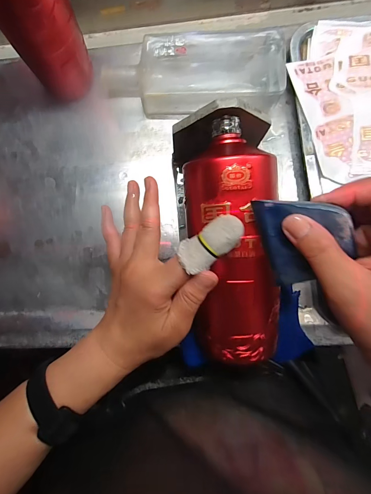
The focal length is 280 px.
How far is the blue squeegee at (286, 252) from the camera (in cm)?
21.0
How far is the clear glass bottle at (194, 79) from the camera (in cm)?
36.6
